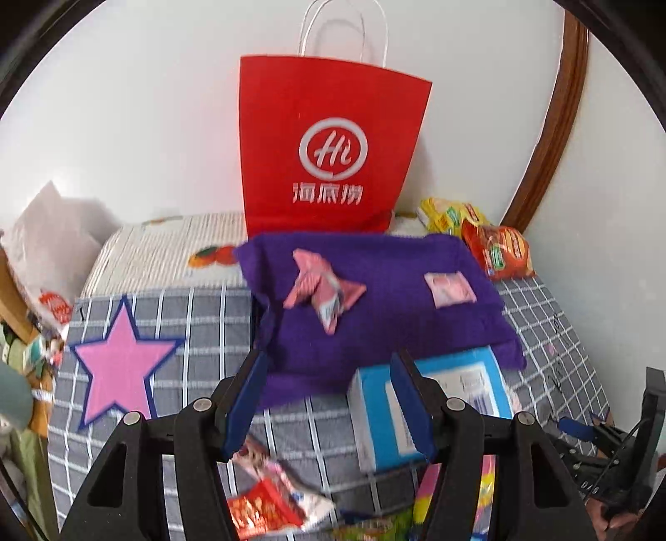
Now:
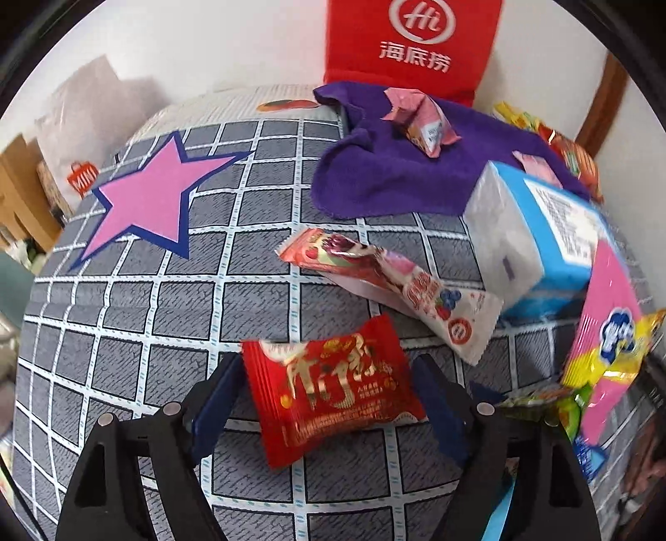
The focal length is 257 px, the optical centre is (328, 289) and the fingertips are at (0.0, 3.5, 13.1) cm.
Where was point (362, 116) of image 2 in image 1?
[267, 306]
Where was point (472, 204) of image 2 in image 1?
[350, 390]
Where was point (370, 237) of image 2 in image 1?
[273, 428]
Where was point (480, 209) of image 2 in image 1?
[354, 398]
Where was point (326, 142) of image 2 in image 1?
[243, 327]
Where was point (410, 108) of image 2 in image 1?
[308, 291]
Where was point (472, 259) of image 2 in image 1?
[350, 429]
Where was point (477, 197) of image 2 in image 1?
[353, 388]
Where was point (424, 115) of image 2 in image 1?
[321, 294]
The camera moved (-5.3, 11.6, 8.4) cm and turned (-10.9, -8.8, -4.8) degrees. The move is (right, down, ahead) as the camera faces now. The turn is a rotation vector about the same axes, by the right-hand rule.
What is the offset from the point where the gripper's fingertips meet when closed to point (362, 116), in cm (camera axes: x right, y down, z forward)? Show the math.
In image 1: (267, 306)
Lens distortion: too large to triangulate
Estimated depth: about 19.1 cm
Right of the camera: about 3.1 cm
Down from the camera: about -15.5 cm
Offset = (right, down, depth) - fingertips = (3.1, -15.5, 19.1) - (0.0, 3.5, 13.1) = (3.1, -19.0, 6.0) cm
Between the fingers? no
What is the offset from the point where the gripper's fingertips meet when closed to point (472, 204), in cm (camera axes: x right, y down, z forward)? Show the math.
In image 1: (350, 390)
Lens distortion: too large to triangulate
Estimated depth: about 15.7 cm
Right of the camera: about 10.4 cm
Down from the camera: about -6.1 cm
Offset = (right, down, depth) - fingertips = (10.4, -6.1, 15.7) - (0.0, 3.5, 13.1) = (10.4, -9.6, 2.6) cm
Between the fingers? no
